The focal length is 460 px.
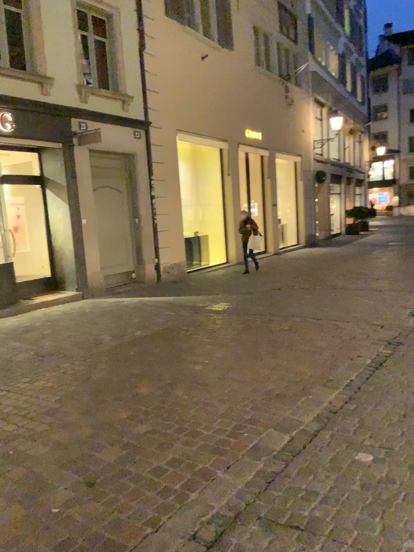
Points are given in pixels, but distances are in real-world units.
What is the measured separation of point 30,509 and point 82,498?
24 cm

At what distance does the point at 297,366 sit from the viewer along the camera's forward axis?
4.12 m

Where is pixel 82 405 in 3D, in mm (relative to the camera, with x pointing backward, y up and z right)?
(-3473, -1030, -944)

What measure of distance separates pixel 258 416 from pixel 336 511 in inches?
43.0

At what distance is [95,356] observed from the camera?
4746 millimetres

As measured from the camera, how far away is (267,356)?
4480 mm

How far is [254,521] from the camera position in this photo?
2047 millimetres

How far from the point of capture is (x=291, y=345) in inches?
189

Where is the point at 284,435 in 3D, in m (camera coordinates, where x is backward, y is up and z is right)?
(-2.84, -1.03, 0.49)

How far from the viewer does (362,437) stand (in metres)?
2.75

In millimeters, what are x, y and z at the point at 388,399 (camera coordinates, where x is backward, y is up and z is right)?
(-3316, -937, 1322)

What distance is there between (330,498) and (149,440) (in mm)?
1171

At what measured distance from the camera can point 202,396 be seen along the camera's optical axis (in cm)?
352

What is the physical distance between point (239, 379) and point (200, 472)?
1.43m

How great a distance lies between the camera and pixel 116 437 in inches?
115

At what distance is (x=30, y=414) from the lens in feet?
11.1
